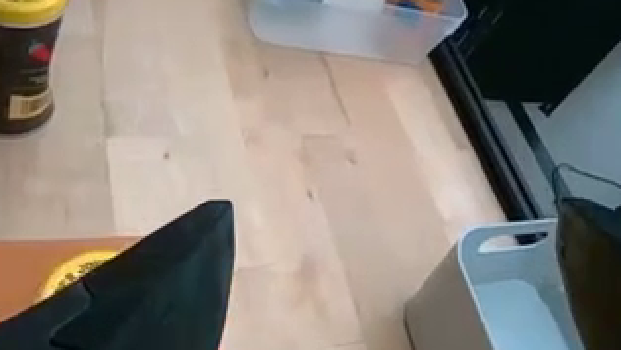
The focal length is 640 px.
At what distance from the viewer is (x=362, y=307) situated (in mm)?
417

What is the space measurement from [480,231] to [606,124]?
2.081 meters

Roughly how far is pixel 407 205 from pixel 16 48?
284 mm

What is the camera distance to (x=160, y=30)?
0.486 m

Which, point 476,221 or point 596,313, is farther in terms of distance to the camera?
point 476,221

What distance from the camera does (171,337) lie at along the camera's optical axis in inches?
3.16

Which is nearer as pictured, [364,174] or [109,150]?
[109,150]

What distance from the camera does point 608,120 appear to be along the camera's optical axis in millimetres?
2240

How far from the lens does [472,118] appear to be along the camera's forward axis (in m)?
0.547

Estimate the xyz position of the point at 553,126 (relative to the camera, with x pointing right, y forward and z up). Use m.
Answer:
(0.809, 2.085, 0.161)

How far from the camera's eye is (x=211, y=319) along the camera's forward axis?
96 millimetres

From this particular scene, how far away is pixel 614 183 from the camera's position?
2.033 meters

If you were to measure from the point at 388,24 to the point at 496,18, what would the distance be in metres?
1.217

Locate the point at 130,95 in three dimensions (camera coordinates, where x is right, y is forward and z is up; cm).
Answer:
(-12.3, 44.1, 5.5)

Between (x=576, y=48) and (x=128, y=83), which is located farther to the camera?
(x=576, y=48)

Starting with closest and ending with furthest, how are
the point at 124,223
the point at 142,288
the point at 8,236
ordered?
the point at 142,288
the point at 8,236
the point at 124,223

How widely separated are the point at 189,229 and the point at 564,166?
2065 millimetres

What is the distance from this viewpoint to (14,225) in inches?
14.29

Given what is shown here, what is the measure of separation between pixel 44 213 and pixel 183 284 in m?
0.319

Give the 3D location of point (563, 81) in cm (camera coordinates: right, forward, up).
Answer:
(80.6, 198.3, 29.8)

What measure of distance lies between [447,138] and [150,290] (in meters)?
0.486

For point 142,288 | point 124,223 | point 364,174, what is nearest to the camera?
point 142,288

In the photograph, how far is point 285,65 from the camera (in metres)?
0.516
